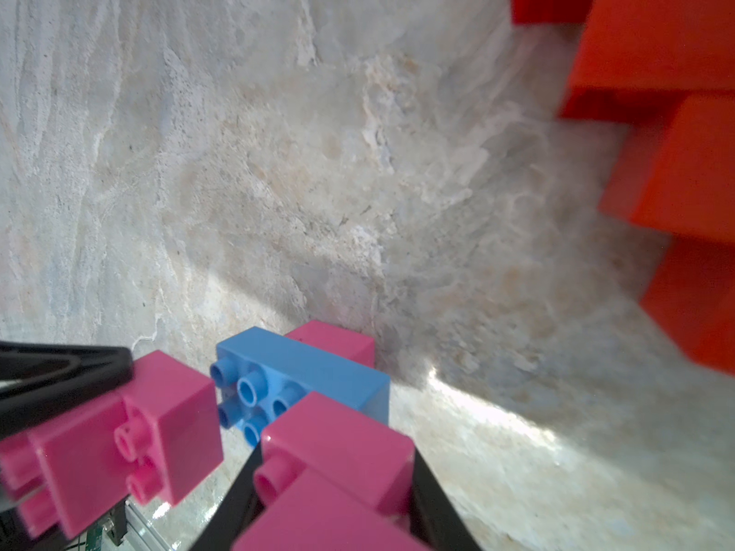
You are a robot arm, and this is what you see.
Measured from the camera, the pink brick near (125, 439) is 77 millimetres away.
Checking the point at (626, 263) against the point at (408, 347), the one with less depth is the point at (626, 263).
Comparing how far the blue brick near (317, 372) and the point at (178, 251) are from the camera, the nearer is the blue brick near (317, 372).
In this image, the depth of the point at (322, 359) is roughly 103 millimetres.
In this image, the depth of the point at (233, 294) is roughly 155 millimetres.
The camera's distance to the point at (153, 67) comes out to 145 millimetres.
